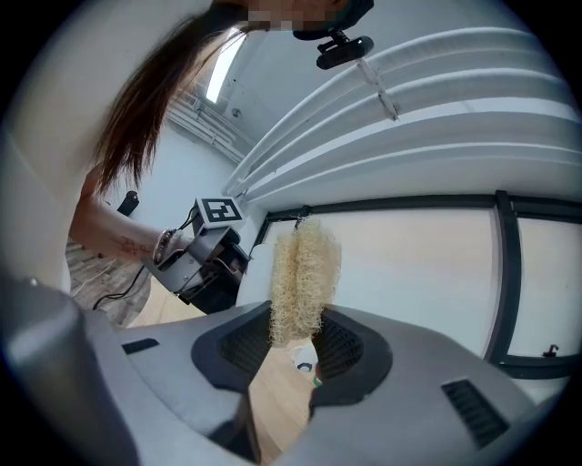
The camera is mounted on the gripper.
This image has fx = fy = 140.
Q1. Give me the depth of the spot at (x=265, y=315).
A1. 92 mm

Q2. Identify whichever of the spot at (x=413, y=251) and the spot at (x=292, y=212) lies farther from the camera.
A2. the spot at (x=292, y=212)

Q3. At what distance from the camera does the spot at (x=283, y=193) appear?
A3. 1569 mm

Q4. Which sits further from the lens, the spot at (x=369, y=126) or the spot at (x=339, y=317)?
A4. the spot at (x=369, y=126)

